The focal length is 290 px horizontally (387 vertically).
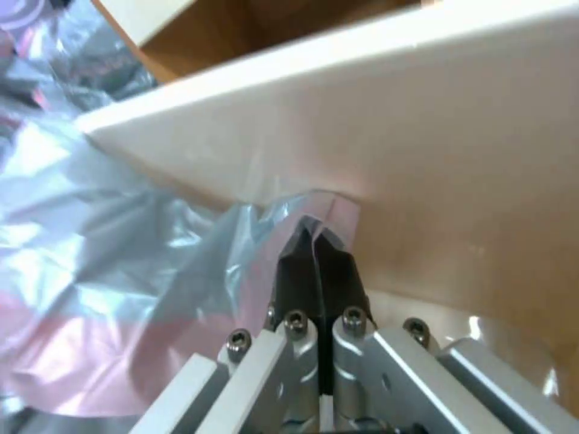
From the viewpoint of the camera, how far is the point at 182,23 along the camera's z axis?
51.0 cm

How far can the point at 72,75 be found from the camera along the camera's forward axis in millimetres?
745

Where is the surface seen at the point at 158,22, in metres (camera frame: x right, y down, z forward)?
(-0.185, -0.205, 0.409)

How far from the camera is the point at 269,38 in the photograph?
67.6 centimetres

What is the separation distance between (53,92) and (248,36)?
442 mm

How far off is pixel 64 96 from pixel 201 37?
0.343 meters

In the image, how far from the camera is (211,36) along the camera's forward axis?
1.907 ft

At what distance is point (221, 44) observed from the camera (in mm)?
604

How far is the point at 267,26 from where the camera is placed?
27.68 inches

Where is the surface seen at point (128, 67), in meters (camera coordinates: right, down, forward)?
(-0.440, -0.304, 0.791)

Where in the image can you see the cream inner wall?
(434, 174)

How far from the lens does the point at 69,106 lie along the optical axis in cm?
62.2

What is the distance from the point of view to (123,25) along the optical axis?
41.4cm
